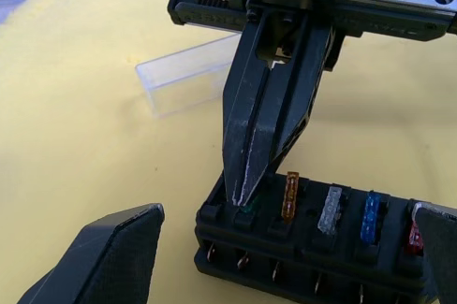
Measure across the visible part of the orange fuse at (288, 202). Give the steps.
True size ~ 2.1 cm
Edge pixels: (286, 223), (293, 172)
Apparent size = sqrt((293 - 286)**2 + (223 - 172)**2) = 51 px
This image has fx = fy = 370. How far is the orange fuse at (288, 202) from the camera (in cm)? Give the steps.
Distance from the camera = focal length * true size / apparent size = 370 * 2.1 / 51 = 15.2 cm
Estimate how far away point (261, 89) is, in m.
0.136
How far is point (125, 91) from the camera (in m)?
0.269
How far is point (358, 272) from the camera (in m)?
0.136
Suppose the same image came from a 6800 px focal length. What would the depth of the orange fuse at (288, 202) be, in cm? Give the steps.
Distance from the camera = focal length * true size / apparent size = 6800 * 2.1 / 51 = 280.0 cm
